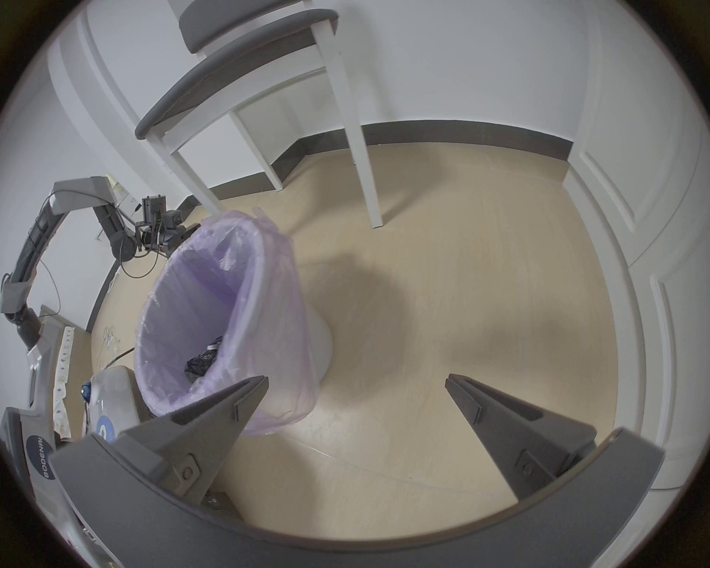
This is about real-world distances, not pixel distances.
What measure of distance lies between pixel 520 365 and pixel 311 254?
19.42 inches

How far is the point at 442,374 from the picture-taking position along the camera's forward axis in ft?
0.907

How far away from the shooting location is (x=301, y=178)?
708 millimetres

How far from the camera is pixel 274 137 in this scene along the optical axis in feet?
2.059

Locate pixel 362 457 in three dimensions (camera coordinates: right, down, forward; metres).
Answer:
(0.012, 0.277, 0.242)

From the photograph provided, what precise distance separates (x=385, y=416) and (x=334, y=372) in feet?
0.379

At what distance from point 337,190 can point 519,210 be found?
1.757ft

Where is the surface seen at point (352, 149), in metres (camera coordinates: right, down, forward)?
(-0.004, -0.241, 0.299)

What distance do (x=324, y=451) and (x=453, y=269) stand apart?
41.0 cm

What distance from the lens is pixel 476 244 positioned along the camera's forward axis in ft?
1.214

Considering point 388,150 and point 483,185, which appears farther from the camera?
point 388,150

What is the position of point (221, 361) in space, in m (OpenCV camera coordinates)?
(-0.094, 0.054, 0.113)

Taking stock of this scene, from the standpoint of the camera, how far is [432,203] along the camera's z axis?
456 millimetres

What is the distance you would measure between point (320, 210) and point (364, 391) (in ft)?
1.632

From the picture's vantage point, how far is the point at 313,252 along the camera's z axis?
47.7 cm

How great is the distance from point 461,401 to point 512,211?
0.526 m

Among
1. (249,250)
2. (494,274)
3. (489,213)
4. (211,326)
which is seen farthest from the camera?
(489,213)

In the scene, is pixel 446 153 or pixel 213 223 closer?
pixel 213 223

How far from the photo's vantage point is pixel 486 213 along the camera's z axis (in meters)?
0.400

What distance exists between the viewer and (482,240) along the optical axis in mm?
370

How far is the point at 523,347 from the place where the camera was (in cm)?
25.3

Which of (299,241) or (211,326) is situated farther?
(299,241)

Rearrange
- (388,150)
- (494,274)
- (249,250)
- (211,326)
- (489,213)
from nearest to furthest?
1. (249,250)
2. (211,326)
3. (494,274)
4. (489,213)
5. (388,150)
